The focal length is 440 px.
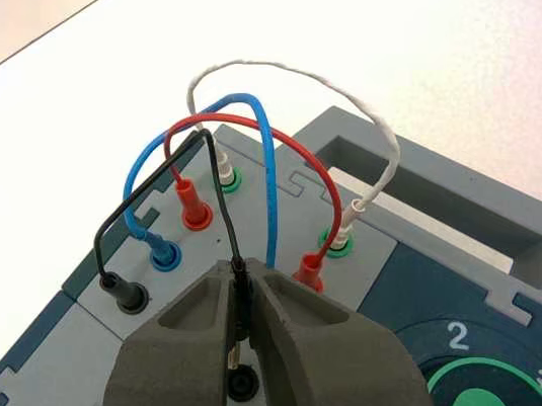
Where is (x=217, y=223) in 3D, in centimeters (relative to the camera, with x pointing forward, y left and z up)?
(19.5, 2.4, -0.9)

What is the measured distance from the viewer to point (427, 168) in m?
0.21

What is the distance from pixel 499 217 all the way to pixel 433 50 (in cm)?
19.9

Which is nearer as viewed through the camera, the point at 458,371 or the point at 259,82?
the point at 458,371

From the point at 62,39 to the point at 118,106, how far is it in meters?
0.10

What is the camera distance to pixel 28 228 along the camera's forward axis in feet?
0.94

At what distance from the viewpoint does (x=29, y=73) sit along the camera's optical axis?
352mm

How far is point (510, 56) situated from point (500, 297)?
0.773 ft

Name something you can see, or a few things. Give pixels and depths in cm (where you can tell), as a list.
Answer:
- blue wire (267, 159)
- socket panel (85, 306): 17.9 cm
- black wire (129, 200)
- empty black socket (243, 387): 16.5 cm

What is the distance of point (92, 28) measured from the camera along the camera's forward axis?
1.224 feet

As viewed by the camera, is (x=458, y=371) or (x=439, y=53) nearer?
(x=458, y=371)

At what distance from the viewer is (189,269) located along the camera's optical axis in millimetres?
186

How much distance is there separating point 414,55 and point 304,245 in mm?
226

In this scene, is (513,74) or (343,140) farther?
(513,74)

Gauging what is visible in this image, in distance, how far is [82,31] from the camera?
37.2 centimetres

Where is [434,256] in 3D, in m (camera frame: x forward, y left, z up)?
(0.188, -0.065, -0.022)

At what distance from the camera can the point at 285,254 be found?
7.44 inches

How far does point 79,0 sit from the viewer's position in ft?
1.24
